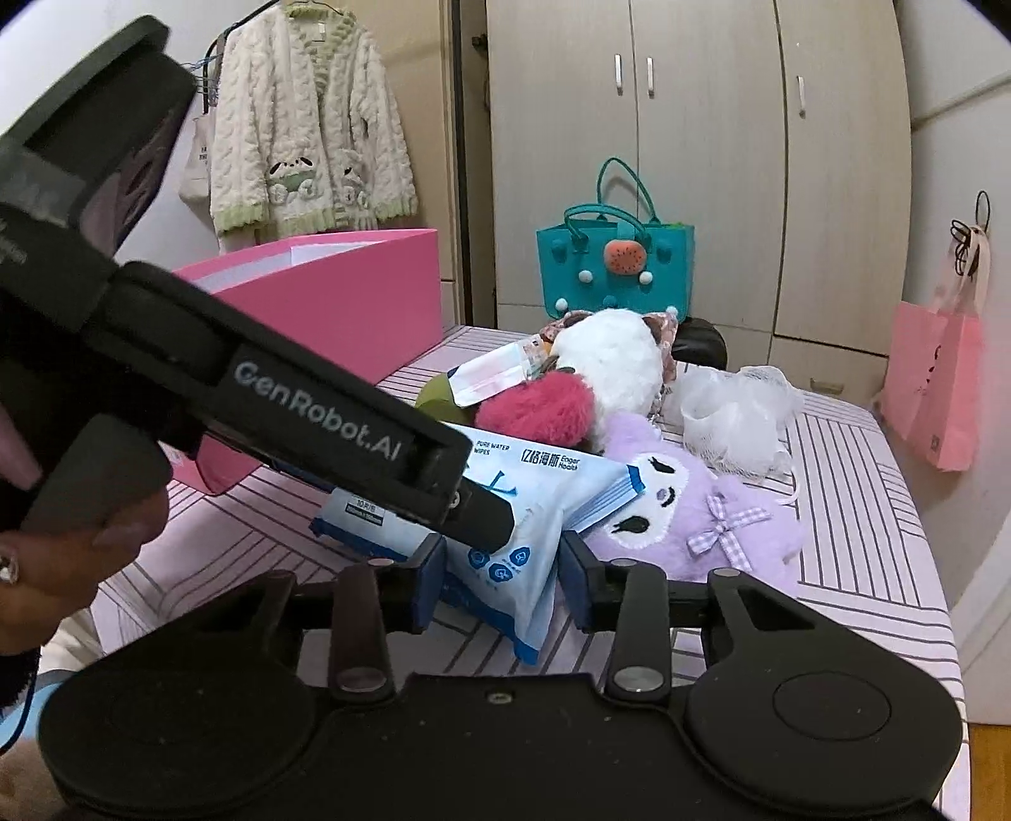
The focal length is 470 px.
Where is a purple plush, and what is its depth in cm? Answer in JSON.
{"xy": [693, 523], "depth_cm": 16.9}
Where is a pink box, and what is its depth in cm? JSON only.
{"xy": [359, 297], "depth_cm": 32.3}
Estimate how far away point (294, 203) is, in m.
0.904
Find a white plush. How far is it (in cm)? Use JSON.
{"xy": [612, 348], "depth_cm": 25.3}
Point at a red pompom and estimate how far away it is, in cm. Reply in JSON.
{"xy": [549, 408], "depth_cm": 22.5}
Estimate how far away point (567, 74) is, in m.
0.845
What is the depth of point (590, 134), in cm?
90.5
